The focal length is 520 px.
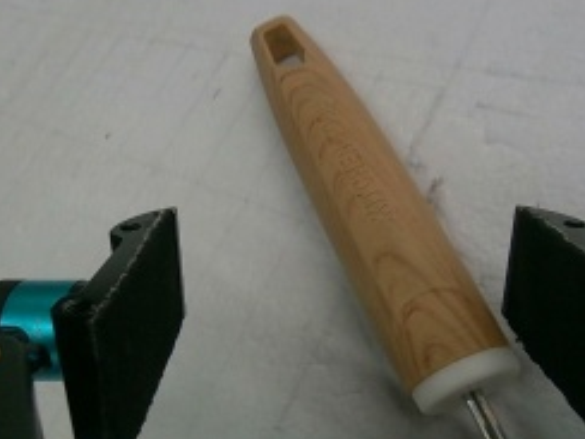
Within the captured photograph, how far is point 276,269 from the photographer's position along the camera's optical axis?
13.6cm

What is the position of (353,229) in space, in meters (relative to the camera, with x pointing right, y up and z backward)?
(0.014, -0.002, -0.116)

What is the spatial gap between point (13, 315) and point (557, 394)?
0.10 metres

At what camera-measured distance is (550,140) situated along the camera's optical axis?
0.12 meters

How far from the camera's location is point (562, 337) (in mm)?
78

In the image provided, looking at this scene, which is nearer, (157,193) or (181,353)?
(181,353)

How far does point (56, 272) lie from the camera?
0.17 meters

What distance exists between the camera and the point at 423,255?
0.11 meters

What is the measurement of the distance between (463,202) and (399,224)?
0.02 m

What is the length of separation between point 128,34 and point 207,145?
0.259ft

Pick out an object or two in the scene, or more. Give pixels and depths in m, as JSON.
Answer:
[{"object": "tapered wooden handle", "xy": [370, 207], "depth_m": 0.117}]

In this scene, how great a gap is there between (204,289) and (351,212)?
48 millimetres

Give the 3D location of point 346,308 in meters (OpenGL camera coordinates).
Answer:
(0.013, -0.021, -0.123)

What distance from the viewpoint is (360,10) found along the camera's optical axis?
167mm

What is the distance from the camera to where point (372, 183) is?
120 millimetres

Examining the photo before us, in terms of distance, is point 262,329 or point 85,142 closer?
point 262,329

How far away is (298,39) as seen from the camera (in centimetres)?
15.5

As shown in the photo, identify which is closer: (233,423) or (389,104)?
(233,423)
